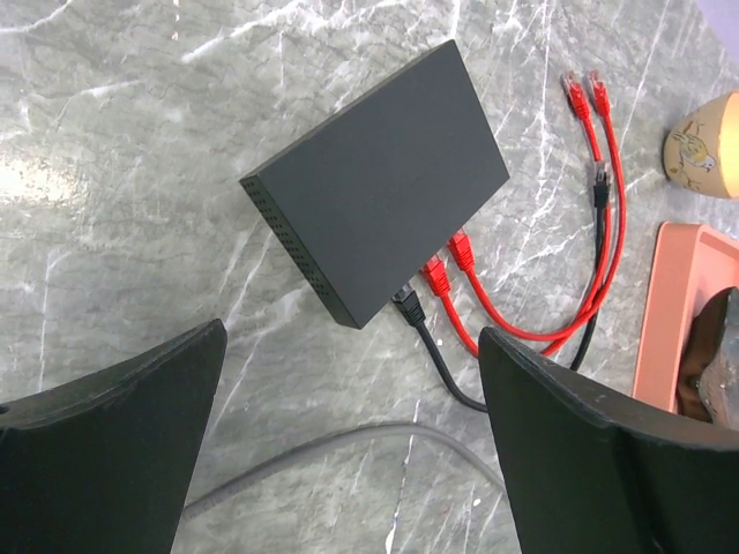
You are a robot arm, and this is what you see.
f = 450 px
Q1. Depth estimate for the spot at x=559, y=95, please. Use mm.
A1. around 387 millimeters

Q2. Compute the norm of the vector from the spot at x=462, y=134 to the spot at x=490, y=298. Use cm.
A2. around 13.0 centimeters

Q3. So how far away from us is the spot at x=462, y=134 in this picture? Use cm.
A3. around 28.5 centimeters

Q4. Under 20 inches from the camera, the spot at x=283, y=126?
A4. yes

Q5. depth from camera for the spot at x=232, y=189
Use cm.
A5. around 22.8 centimeters

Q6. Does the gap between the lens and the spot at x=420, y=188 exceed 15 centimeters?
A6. yes

